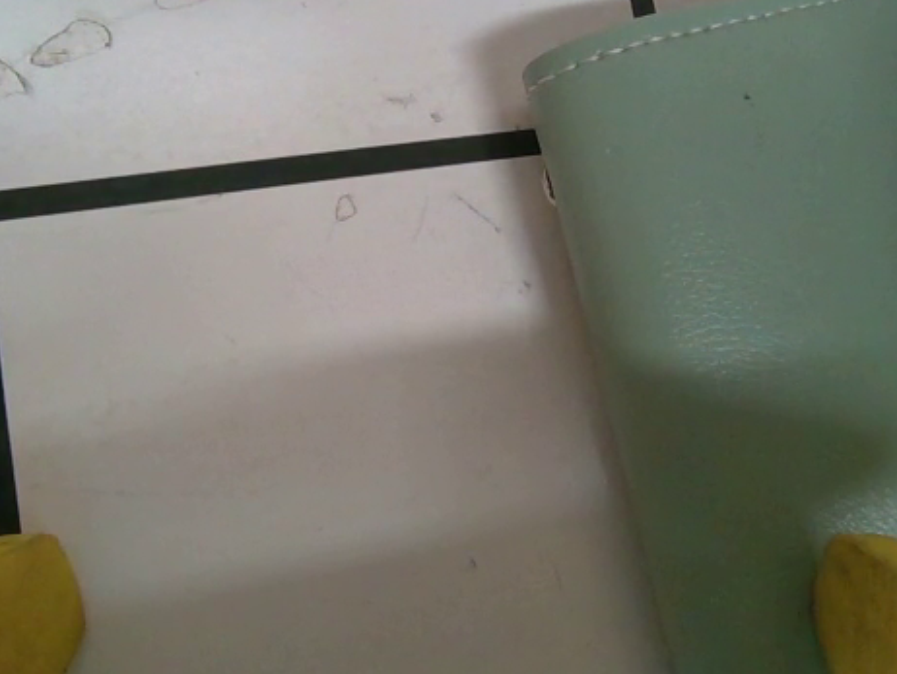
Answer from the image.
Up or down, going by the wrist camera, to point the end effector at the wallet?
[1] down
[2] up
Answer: 2
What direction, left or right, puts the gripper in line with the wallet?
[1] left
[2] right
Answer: 2
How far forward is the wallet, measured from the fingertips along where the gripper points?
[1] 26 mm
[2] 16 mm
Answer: 1
